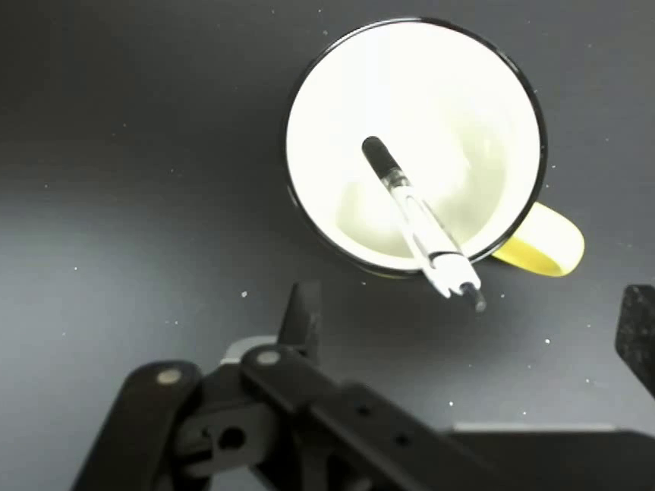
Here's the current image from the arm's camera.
estimated depth of the pen at (429, 229) ... 188 mm
point (353, 183) depth from viewpoint ... 240 mm
point (392, 297) distance from lens ... 275 mm
nearest to cam (point (569, 193)|point (633, 333)) ... point (633, 333)
